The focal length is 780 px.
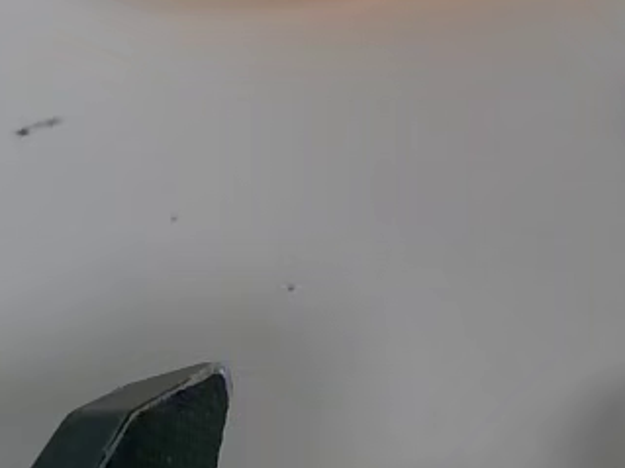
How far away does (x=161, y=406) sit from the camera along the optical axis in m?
0.083

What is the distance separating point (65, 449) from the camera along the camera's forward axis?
0.073 metres

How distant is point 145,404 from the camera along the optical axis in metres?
0.080

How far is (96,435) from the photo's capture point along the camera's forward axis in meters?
0.074

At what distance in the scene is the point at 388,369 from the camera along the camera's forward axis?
137mm

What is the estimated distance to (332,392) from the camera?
0.135 m

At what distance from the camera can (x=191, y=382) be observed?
0.093m

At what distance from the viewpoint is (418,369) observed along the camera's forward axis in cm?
13.7
